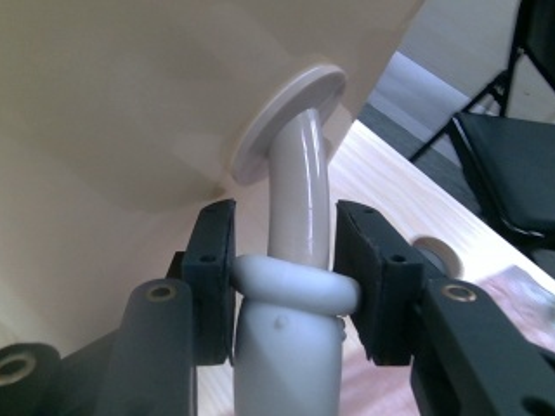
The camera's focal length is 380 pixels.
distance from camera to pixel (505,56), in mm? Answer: Roughly 1251 mm.
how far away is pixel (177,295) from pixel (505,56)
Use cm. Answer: It's about 149 cm.
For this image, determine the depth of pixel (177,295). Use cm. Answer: Depth: 7 cm.
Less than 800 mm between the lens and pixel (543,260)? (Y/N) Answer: N
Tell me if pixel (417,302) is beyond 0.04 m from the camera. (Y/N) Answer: Y
